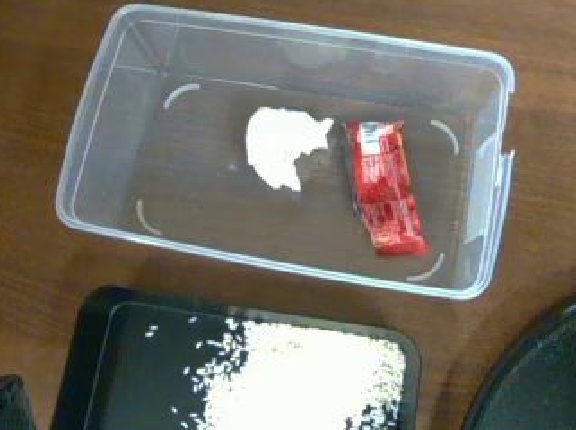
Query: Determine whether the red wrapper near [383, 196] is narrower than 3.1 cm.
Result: No.
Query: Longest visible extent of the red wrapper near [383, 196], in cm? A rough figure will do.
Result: Around 12 cm.
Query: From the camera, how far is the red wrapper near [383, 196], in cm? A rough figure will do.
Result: Around 50 cm.
